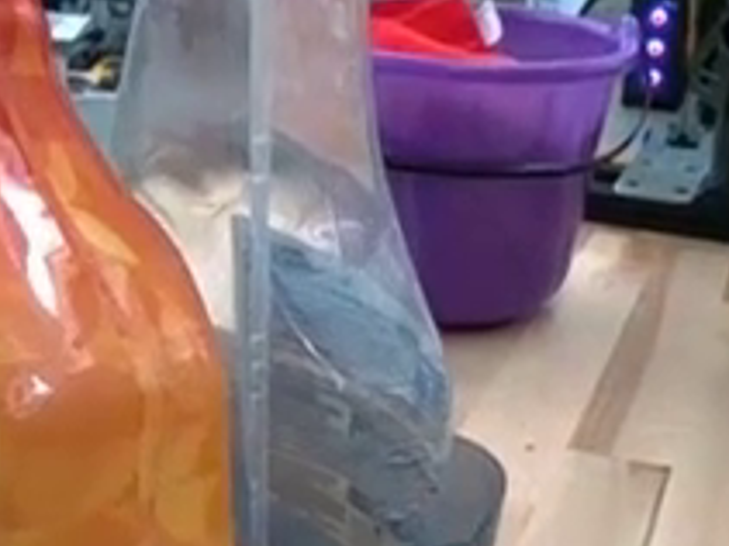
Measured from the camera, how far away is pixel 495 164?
0.500 meters

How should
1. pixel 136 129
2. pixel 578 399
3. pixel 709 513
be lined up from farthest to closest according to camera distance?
1. pixel 578 399
2. pixel 709 513
3. pixel 136 129

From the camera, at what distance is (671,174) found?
2.347 ft

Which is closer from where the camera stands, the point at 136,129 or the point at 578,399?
the point at 136,129

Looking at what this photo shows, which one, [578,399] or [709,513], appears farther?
[578,399]

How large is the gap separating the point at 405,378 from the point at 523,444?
20.8 centimetres

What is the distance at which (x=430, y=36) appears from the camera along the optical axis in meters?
0.559

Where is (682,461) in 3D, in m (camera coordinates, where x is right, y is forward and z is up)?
(0.127, 0.432, -0.075)

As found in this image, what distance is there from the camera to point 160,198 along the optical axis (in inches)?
10.23

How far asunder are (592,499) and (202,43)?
23.5 centimetres

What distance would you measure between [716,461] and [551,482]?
0.233ft

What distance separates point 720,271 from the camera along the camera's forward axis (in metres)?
0.627

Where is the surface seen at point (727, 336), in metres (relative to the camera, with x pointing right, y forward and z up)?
(0.182, 0.545, -0.031)

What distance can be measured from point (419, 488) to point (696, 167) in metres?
0.528

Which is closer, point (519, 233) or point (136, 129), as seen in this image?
point (136, 129)

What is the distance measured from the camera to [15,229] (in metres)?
0.216

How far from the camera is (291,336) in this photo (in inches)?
9.67

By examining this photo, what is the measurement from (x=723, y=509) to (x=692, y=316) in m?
0.186

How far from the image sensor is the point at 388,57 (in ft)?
1.563

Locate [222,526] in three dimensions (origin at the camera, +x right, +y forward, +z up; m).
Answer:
(-0.028, 0.234, -0.051)

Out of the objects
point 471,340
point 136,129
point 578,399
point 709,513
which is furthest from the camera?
point 471,340

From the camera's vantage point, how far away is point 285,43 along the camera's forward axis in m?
0.248

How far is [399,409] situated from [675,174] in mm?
512
